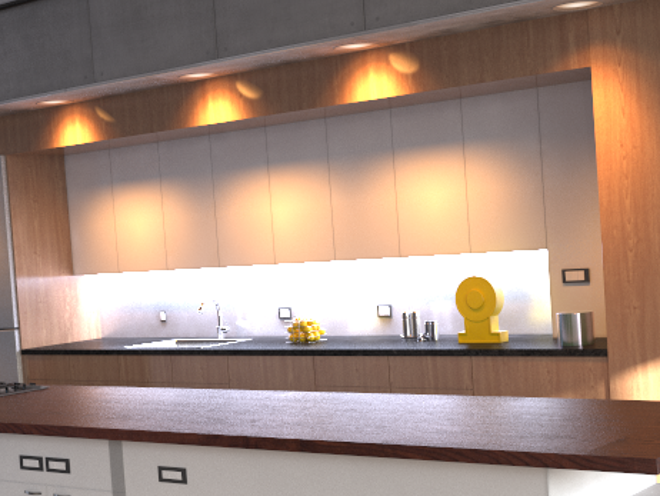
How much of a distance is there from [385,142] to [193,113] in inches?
47.6

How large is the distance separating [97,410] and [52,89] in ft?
9.12

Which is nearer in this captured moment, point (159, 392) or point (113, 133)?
point (159, 392)

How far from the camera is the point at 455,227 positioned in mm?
7444

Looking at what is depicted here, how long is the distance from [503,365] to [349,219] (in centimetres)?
165

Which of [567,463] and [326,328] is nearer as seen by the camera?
[567,463]

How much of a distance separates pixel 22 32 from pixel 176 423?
12.2 ft

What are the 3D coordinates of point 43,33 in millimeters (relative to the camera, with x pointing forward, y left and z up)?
(7929, 1802, 1345)

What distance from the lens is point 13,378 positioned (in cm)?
897

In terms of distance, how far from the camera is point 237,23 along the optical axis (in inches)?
275

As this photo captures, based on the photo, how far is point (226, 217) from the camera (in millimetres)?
8477

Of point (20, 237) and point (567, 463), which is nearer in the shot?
point (567, 463)

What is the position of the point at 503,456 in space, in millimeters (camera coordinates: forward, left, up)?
(4160, -569, -686)

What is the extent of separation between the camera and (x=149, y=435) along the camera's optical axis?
16.8ft

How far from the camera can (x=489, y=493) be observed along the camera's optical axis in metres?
4.34

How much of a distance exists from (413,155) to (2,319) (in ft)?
11.0

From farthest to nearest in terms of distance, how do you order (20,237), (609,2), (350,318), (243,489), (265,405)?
1. (20,237)
2. (350,318)
3. (609,2)
4. (265,405)
5. (243,489)

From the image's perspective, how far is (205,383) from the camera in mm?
7946

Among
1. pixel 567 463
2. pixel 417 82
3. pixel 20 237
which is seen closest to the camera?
pixel 567 463

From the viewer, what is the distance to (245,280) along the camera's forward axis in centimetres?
872

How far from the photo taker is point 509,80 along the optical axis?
6.67 metres

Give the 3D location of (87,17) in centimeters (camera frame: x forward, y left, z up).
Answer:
(769, 147, 140)

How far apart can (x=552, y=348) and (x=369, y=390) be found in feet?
3.80
